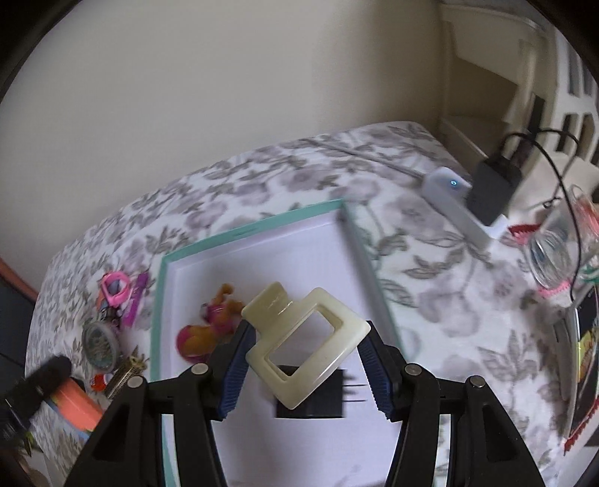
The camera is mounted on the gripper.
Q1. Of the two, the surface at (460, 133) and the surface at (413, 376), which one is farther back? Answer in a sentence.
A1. Of the surface at (460, 133) and the surface at (413, 376), the one sitting further away is the surface at (460, 133).

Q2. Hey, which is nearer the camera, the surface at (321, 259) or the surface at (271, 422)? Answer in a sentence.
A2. Between the surface at (271, 422) and the surface at (321, 259), the nearer to the camera turns out to be the surface at (271, 422).

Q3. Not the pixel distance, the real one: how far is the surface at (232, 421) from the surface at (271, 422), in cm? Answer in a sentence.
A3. The Euclidean distance from the surface at (232, 421) to the surface at (271, 422) measures 3.8 centimetres.

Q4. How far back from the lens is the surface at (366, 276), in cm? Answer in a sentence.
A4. In camera coordinates, the surface at (366, 276) has a depth of 21.3 centimetres.

